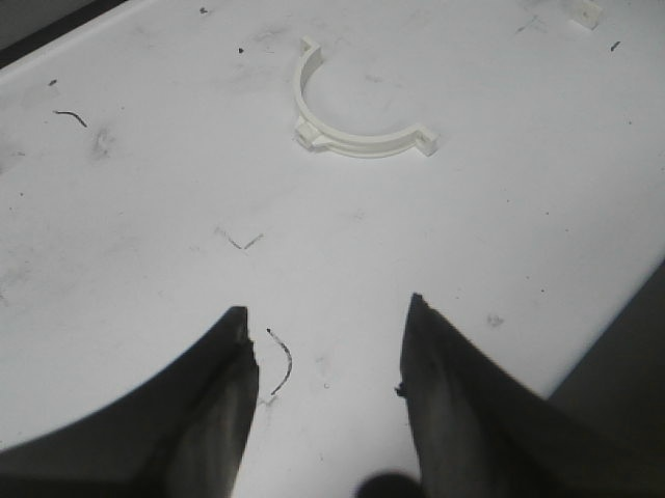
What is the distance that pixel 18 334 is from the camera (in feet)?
1.095

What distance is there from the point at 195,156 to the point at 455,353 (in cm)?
34.2

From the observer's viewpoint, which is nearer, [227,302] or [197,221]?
[227,302]

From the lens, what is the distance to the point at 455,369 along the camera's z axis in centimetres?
9.0

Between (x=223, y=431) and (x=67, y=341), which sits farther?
(x=67, y=341)

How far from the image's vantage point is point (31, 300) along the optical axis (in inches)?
13.59

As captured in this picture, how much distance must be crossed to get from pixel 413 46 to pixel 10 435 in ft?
1.370

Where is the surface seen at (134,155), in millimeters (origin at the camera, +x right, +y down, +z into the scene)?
(-156, -56, 401)

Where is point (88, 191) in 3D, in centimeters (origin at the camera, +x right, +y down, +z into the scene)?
(-18.4, -2.6, 38.6)

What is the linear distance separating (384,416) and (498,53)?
1.066 feet

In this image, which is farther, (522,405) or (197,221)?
(197,221)

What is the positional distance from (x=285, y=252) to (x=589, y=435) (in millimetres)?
300

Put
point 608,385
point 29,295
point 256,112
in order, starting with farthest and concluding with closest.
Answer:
point 256,112 → point 29,295 → point 608,385

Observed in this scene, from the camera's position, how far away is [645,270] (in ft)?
1.166

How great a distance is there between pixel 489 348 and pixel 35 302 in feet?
0.990

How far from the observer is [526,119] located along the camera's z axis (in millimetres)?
418

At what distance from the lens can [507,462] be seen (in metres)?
0.069

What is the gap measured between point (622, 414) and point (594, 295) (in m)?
0.076

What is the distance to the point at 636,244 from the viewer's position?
0.365 m

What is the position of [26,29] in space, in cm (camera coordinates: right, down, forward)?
(-26.8, -17.2, 44.7)

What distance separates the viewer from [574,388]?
1.044 feet

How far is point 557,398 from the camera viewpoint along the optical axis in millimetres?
315

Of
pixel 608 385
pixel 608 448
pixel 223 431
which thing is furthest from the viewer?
pixel 608 385
